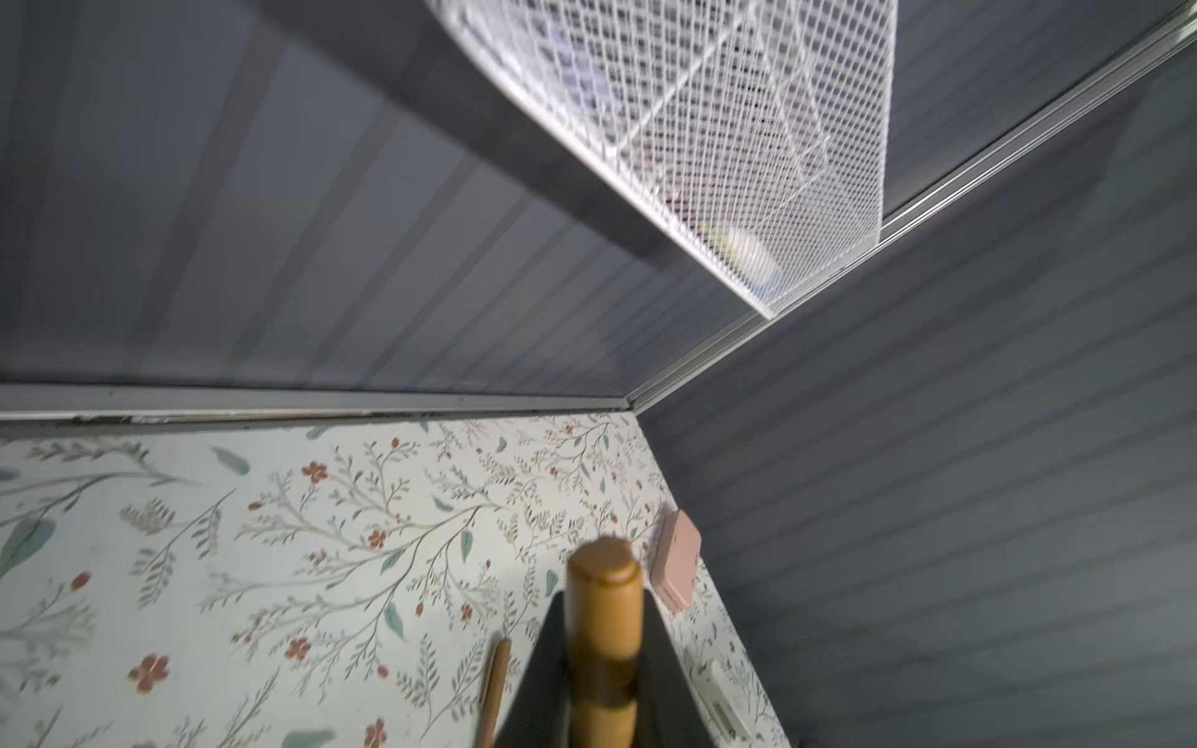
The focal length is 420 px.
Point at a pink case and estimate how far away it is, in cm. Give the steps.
Pixel: (675, 567)
Opposite edges: (667, 607), (683, 512)
Apparent size = sqrt((683 - 667)^2 + (607 - 512)^2) = 96 px
True size ≈ 15.7 cm
Depth = focal length * true size / apparent size = 420 * 15.7 / 96 = 68.7 cm
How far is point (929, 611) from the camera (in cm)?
64.3
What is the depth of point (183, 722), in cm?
23.9
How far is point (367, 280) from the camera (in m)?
0.33
